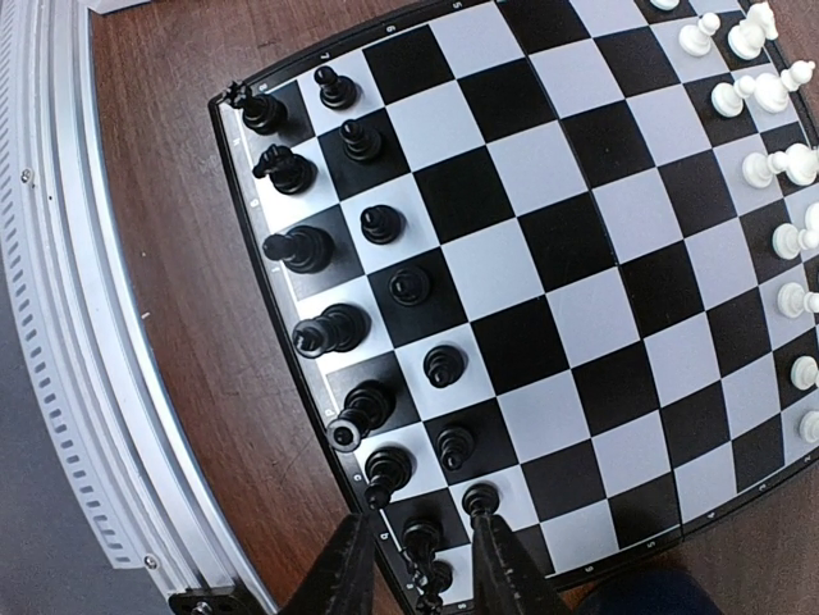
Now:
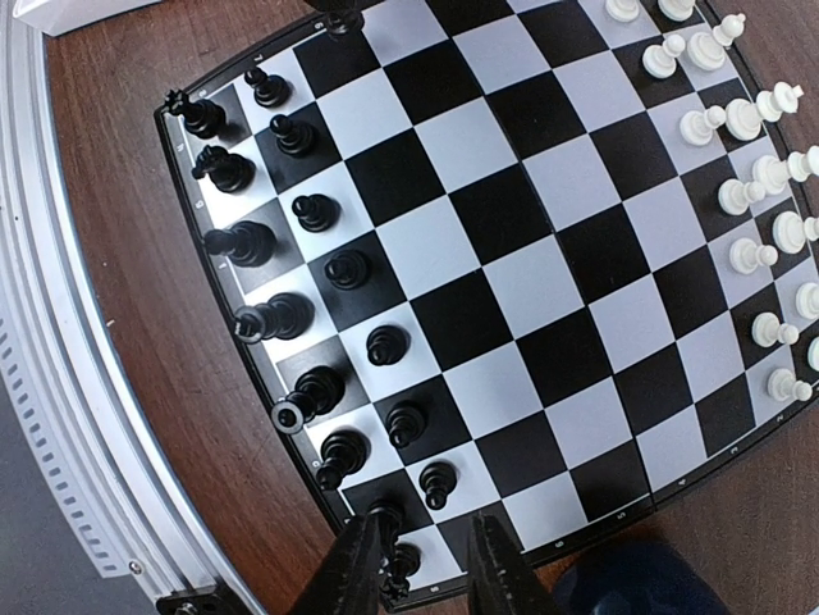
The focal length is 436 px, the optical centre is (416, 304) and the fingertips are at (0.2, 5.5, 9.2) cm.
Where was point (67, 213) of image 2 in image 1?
[105, 198]
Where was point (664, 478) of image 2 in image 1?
[695, 511]
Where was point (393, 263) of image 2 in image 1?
[457, 283]
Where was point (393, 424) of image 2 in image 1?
[444, 446]
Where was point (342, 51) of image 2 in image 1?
[415, 58]
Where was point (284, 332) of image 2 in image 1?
[341, 345]
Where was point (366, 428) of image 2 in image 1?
[413, 446]
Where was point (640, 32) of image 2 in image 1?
[710, 68]
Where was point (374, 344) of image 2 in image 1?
[435, 365]
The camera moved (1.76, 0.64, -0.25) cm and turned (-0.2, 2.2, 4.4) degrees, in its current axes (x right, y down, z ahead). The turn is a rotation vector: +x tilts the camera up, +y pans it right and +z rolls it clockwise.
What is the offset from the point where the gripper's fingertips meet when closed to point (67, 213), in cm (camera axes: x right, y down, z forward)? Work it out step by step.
Same point in image 1: (105, 198)
Lens distortion: too large to triangulate
Depth by eye ≈ 20.1 cm
Right of the camera ≈ -21.2 cm
Down from the camera ≈ -5.5 cm
From the fingertips = (right, down, depth) − fingertips = (-21.2, -5.5, 20.1) − (0.2, 5.5, 9.2) = (-21.4, -11.0, 10.9) cm
If I closed now, would that point be between the fingertips? no
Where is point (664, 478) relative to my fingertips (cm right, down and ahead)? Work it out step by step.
Same point in image 1: (695, 511)
Lens distortion: too large to triangulate
Depth by eye ≈ 16.5 cm
Right of the camera ≈ 11.3 cm
Down from the camera ≈ 7.9 cm
From the fingertips = (right, down, depth) − fingertips = (11.3, 7.9, 16.5) − (0.2, 5.5, 9.2) = (11.1, 2.4, 7.3) cm
If I closed now, would that point be between the fingertips? no
